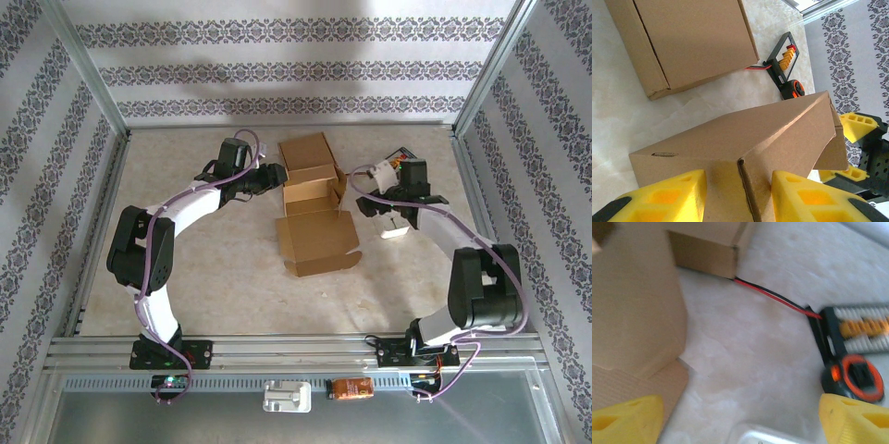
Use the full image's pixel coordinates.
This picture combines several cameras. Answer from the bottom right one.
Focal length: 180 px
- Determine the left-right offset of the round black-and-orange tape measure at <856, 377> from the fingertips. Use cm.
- Something like 11.5 centimetres right.
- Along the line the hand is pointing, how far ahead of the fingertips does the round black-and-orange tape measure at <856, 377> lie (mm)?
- Close to 74 millimetres.
